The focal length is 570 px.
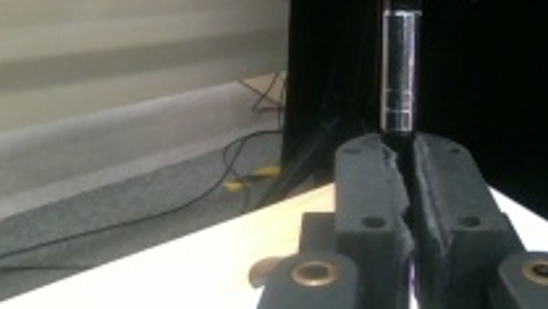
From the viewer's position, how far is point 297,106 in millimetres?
1495

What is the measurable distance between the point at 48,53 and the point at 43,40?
33 mm

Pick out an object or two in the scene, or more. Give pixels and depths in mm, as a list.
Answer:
- silver ferrule (397, 69): 102 mm

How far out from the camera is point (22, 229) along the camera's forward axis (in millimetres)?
1525

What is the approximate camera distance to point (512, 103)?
1054mm

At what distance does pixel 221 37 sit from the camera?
5.572 ft

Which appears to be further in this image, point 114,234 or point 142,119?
point 142,119

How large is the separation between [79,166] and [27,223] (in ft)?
0.805

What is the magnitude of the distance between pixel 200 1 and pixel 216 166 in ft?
1.749

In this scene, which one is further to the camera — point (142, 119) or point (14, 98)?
point (142, 119)

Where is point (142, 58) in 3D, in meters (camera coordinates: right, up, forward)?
(-0.343, 0.256, 1.567)

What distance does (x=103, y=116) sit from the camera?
1.968 m

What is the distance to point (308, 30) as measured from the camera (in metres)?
1.368

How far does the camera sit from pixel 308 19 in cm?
135.0

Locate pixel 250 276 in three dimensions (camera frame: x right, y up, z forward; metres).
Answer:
(-0.017, -0.097, 0.460)

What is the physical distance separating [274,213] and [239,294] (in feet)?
0.424

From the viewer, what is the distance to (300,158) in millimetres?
1536

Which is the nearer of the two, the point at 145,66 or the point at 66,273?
the point at 66,273
